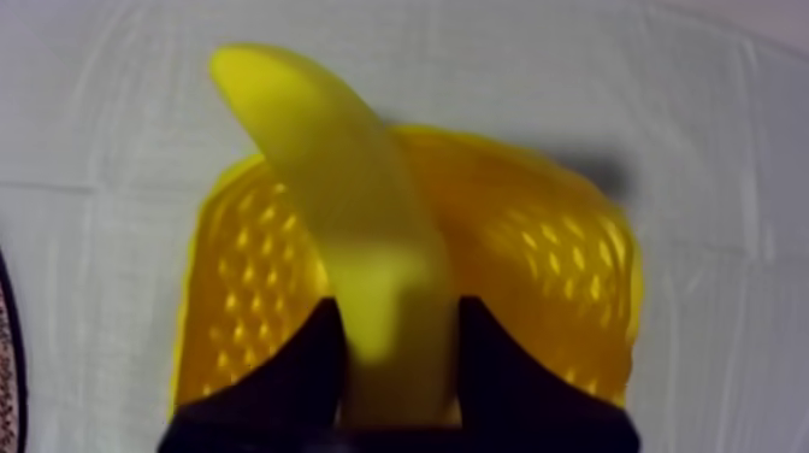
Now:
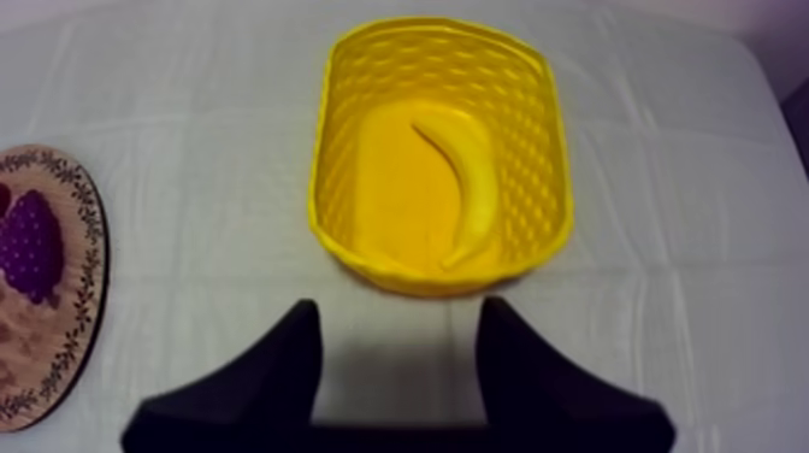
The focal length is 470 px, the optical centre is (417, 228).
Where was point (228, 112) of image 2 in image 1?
[138, 193]
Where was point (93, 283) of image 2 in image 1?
[13, 401]
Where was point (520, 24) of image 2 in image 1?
[623, 58]
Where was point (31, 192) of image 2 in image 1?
out of view
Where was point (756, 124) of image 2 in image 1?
out of view
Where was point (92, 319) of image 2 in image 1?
[18, 439]
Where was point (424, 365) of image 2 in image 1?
out of view
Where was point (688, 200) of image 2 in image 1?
[780, 393]
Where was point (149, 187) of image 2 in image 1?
[56, 290]
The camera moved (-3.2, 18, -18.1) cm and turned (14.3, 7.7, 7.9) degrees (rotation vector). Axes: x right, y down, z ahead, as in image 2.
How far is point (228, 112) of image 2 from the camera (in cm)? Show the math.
Match in image 1: (138, 193)
Lens distortion: too large to triangulate
Depth by eye ≈ 41.8 cm
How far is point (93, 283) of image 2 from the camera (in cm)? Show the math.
Match in image 1: (13, 401)
Lens distortion: too large to triangulate
Depth by eye ≈ 33.6 cm
